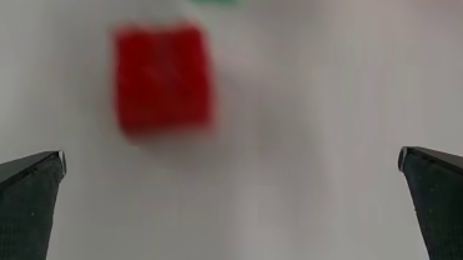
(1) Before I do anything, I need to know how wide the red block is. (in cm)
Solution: I'd say 3 centimetres.
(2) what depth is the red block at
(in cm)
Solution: About 18 centimetres from the camera.
